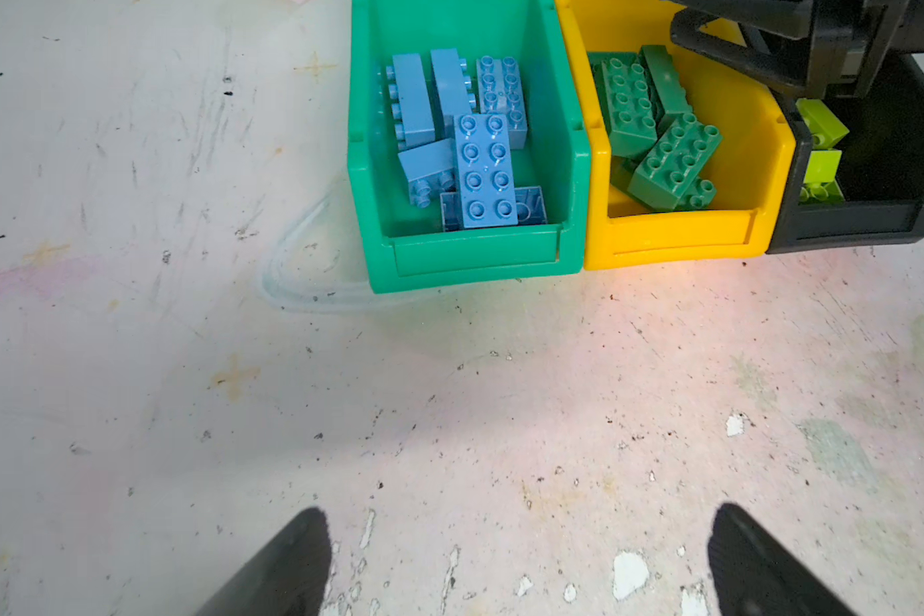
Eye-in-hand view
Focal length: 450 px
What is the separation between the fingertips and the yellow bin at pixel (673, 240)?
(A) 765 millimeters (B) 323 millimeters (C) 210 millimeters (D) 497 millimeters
(C) 210 millimeters
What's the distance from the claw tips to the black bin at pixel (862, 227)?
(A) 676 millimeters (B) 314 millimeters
(B) 314 millimeters
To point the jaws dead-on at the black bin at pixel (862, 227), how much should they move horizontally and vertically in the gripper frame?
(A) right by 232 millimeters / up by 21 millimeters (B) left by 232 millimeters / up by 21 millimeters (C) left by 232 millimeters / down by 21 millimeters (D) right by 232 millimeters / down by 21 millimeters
(D) right by 232 millimeters / down by 21 millimeters
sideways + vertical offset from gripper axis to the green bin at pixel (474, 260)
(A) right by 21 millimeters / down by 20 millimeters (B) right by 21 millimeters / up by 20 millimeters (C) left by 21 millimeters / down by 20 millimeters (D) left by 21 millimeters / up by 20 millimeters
(C) left by 21 millimeters / down by 20 millimeters
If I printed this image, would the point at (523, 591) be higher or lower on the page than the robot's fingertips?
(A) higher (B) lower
(B) lower
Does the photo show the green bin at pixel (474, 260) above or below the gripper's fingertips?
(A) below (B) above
(B) above
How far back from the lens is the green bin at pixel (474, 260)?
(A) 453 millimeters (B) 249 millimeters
(B) 249 millimeters
